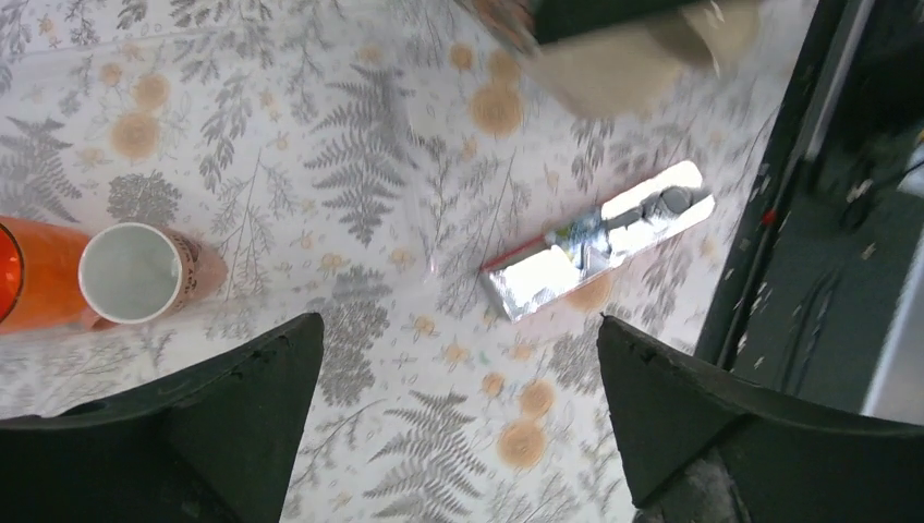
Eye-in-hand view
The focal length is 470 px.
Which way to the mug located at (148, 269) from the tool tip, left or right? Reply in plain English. It's left for the mug located at (148, 269).
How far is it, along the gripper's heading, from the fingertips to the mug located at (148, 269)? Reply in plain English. 5.9 in from the fingertips.
